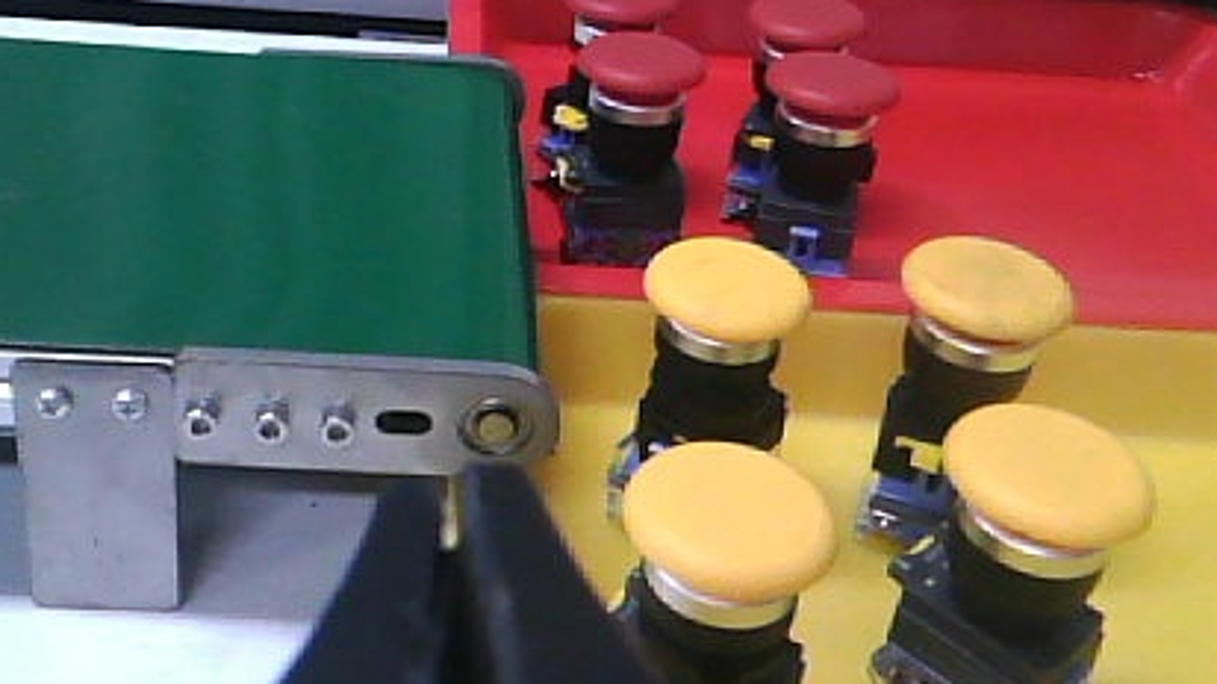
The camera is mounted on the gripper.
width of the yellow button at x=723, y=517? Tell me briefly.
3.6cm or so.

